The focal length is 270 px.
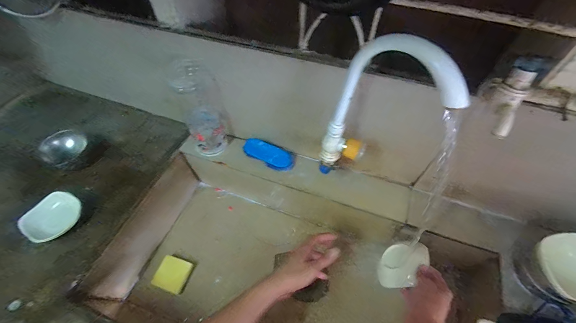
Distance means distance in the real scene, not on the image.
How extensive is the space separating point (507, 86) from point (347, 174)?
0.394 meters

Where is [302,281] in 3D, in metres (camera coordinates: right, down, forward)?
(0.024, 0.204, 0.449)

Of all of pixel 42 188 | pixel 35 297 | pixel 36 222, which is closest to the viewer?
pixel 35 297

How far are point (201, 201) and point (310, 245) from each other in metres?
0.425

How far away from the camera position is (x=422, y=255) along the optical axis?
52.7cm

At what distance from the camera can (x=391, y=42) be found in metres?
0.322

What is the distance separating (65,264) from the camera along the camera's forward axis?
546mm

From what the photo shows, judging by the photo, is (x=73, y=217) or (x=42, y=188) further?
(x=42, y=188)

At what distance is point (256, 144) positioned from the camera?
66.7 centimetres

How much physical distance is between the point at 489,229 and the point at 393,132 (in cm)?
32.2

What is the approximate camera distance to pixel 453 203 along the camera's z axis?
62.6cm

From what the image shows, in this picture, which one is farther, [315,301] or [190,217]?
[190,217]

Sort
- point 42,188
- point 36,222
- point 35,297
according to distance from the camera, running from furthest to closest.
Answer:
point 42,188, point 36,222, point 35,297

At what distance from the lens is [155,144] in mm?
740

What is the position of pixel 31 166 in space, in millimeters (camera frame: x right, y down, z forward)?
(-622, 12, 644)

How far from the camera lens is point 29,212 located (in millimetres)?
560

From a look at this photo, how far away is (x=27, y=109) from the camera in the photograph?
0.741 metres

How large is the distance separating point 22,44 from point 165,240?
0.575 m

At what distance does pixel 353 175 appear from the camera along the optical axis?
0.683 m

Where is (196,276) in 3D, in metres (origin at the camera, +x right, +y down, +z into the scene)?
(-0.237, 0.300, 0.689)

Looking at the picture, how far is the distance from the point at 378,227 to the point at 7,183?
2.989 ft

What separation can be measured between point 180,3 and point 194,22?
0.054m
